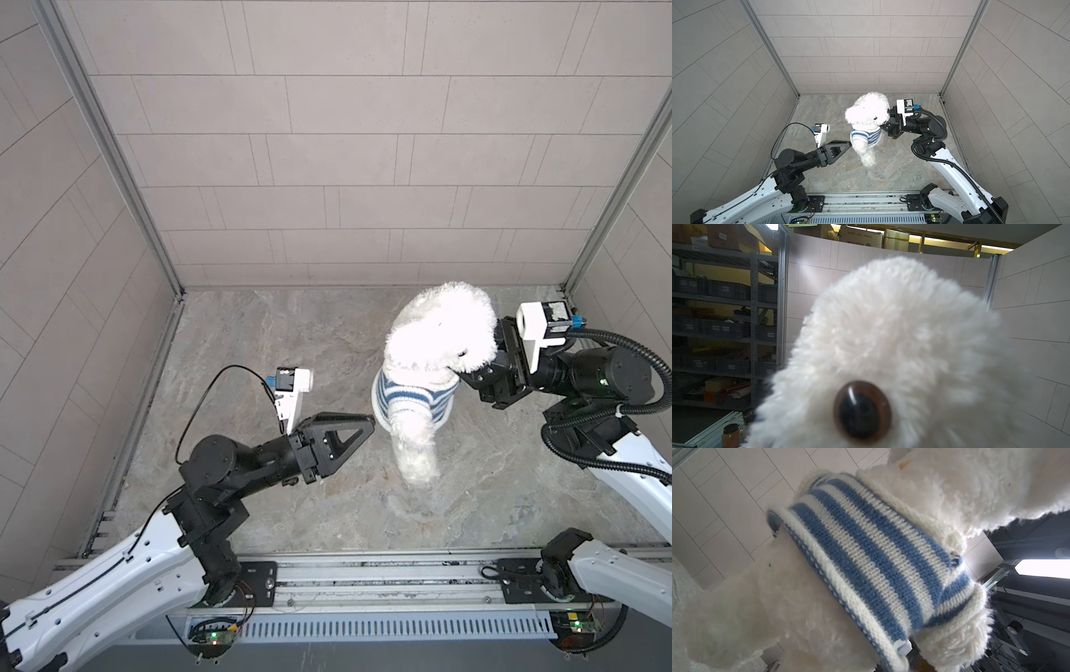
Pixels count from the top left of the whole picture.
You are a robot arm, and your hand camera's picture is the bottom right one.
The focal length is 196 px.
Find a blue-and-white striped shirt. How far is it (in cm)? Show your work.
Location: (870, 556)
Edges: (833, 595), (917, 527)
Apparent size = √((917 − 833)² + (595 − 527)²) = 108 px
True size ≈ 5.3 cm
Depth = focal length × true size ÷ apparent size = 196 × 5.3 ÷ 108 = 9.6 cm
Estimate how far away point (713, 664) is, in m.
0.14
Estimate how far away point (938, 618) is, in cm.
11.5
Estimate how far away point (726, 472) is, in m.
0.70
